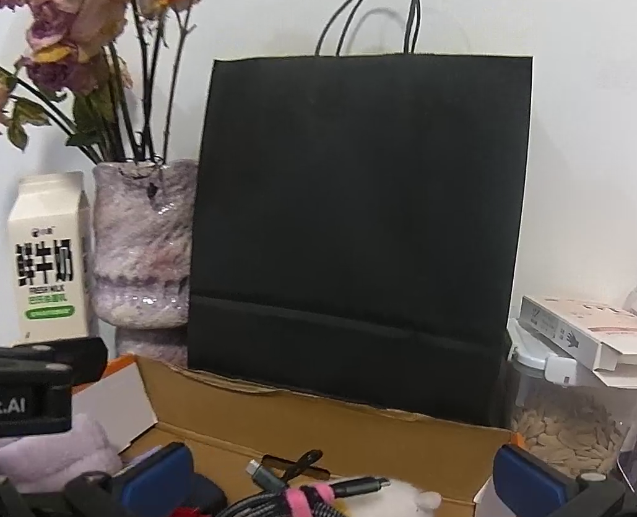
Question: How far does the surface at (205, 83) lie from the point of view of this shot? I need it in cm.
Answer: 46.4

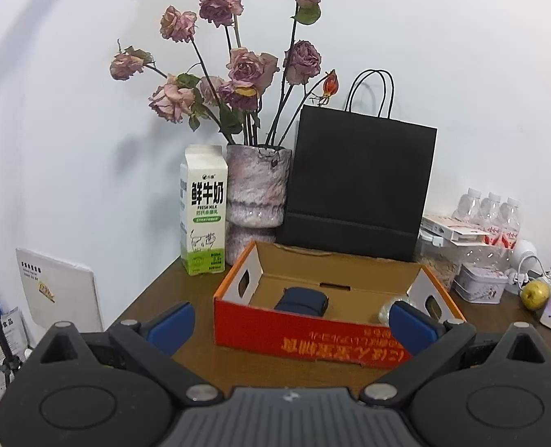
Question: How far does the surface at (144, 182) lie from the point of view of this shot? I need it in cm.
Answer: 69.3

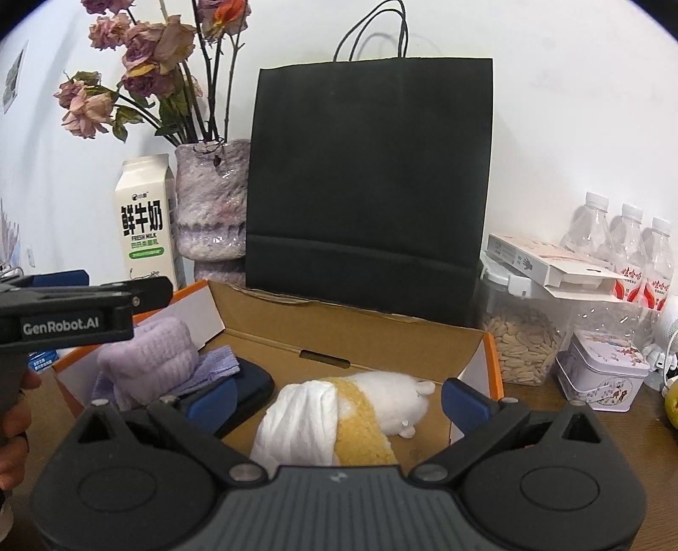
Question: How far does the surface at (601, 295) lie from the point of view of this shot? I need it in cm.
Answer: 21.8

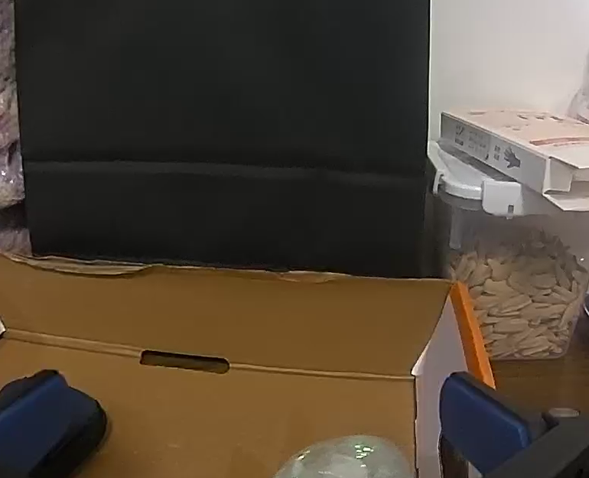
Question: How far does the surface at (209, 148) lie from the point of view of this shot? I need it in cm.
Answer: 31.9

